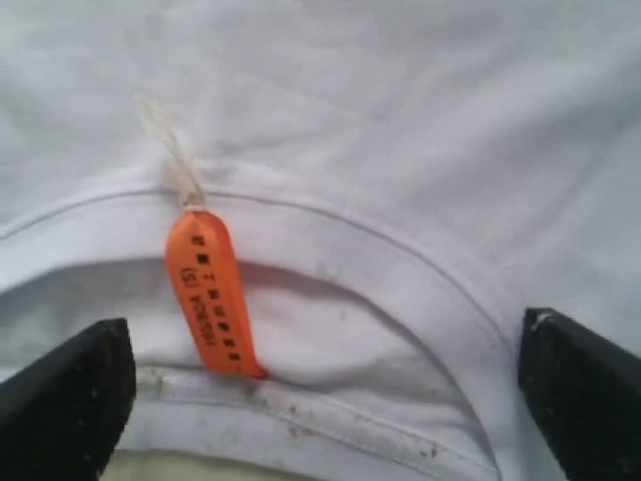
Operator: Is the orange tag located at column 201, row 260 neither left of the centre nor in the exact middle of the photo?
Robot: No
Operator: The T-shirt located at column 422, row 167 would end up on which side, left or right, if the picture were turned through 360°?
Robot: Right
